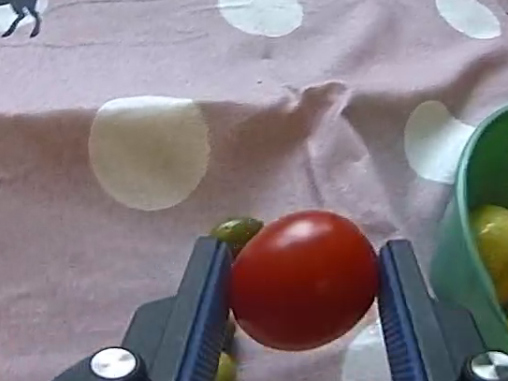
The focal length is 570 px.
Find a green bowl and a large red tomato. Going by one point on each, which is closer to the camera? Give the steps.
Green bowl: pixel (464, 222), depth ≈ 24.5 cm
Large red tomato: pixel (302, 280), depth ≈ 10.8 cm
Compare the depths: 10.8 < 24.5
Closer to the camera: large red tomato
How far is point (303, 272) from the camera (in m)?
0.11
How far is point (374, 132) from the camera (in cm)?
34.8
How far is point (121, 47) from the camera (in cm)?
37.4
